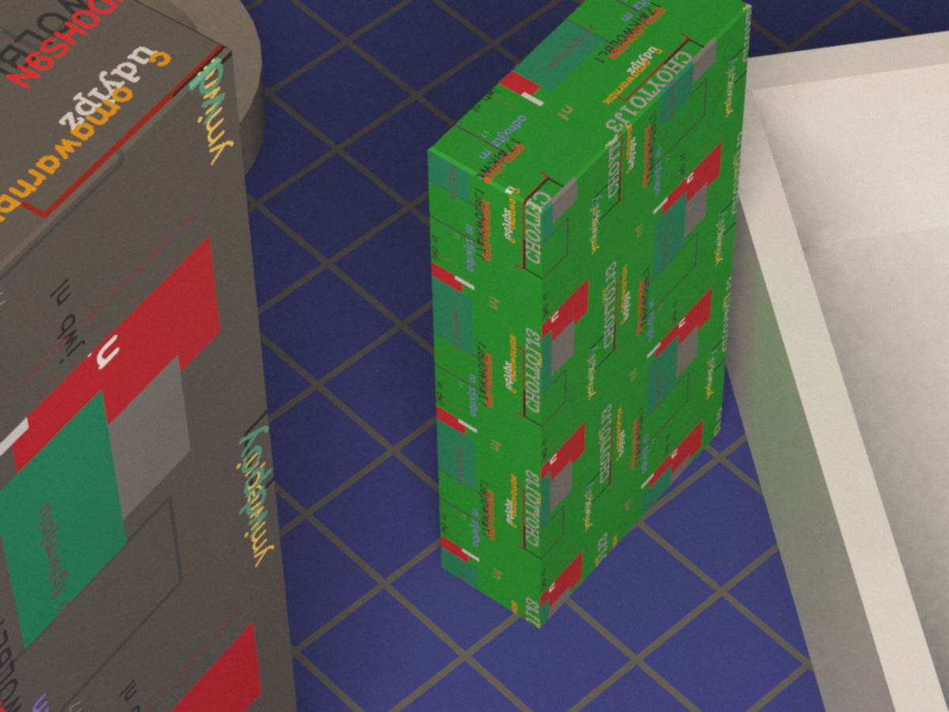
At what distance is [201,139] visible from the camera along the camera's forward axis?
0.634 m

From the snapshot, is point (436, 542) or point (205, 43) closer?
point (205, 43)

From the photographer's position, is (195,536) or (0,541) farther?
(195,536)

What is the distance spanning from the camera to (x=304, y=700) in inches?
35.33

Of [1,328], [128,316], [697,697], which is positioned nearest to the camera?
[1,328]

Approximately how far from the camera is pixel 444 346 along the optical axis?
845mm

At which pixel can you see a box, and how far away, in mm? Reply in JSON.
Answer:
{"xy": [583, 289], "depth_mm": 819}

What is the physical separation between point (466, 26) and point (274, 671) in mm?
334

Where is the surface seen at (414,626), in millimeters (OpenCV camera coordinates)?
(-17, 75, 912)

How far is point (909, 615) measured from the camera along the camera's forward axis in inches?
32.36

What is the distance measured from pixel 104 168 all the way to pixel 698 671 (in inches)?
13.50

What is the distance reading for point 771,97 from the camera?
37.05 inches

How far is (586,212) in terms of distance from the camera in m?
0.798

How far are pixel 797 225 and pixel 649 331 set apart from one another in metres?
0.132

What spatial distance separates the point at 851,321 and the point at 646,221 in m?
0.162

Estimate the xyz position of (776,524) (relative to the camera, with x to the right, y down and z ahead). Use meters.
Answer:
(0.085, 0.048, 0.927)

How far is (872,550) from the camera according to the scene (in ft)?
2.739

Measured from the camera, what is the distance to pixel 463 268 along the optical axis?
0.815 m
